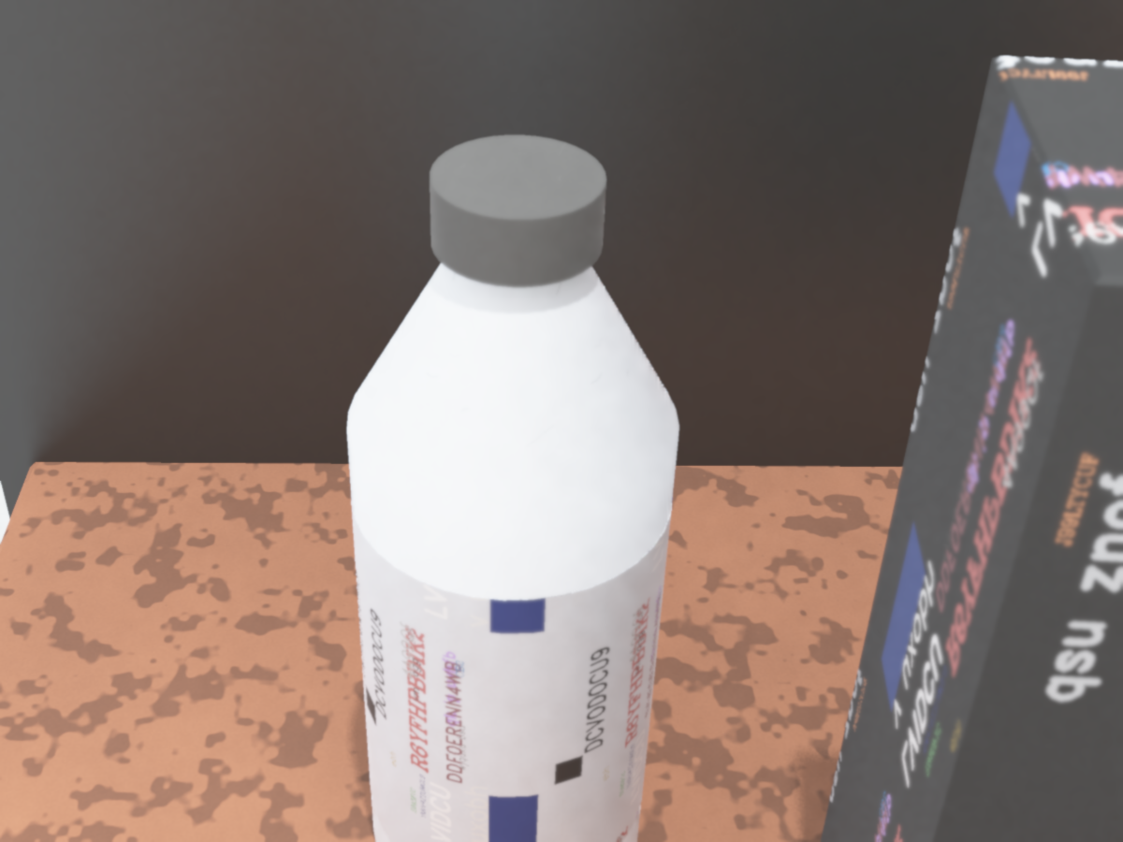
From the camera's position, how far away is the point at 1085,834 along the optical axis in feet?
0.751

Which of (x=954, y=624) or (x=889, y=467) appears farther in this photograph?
(x=889, y=467)

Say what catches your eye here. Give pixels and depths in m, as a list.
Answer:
- bottle [511,519]: 0.264 m

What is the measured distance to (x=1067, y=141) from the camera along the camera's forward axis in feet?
0.646

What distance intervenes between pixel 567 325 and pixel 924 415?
0.062 metres

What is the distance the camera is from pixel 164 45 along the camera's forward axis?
1.251 ft

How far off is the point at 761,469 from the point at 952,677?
0.247 metres

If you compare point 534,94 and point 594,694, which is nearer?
point 594,694

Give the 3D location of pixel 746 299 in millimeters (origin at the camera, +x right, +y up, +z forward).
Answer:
(53, 35, 433)

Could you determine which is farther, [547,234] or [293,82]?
[293,82]

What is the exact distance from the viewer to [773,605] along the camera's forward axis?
422mm

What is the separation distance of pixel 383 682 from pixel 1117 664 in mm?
151

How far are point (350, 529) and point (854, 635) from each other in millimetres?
147

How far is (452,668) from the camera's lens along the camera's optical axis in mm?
288

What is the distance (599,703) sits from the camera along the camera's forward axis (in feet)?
0.983

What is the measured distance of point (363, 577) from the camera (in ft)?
0.971

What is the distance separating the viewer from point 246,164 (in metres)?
0.402

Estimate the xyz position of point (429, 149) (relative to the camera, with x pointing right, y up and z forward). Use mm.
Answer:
(-35, 72, 401)
